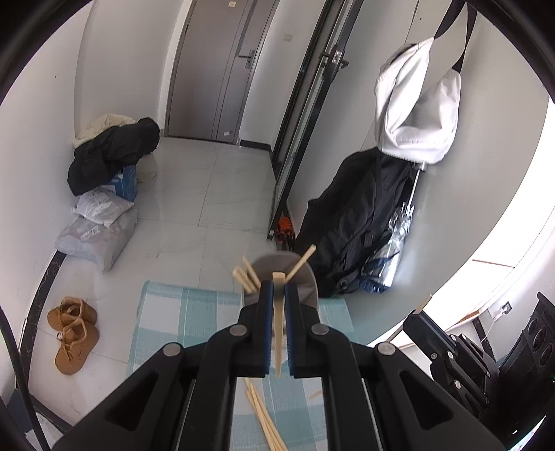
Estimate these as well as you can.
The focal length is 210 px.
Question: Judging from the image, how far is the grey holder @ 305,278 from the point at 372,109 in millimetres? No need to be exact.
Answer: about 658mm

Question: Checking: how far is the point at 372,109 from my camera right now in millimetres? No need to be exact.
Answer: about 606mm

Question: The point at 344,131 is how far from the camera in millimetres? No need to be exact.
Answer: about 784mm

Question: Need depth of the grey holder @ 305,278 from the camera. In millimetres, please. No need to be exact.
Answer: about 310mm

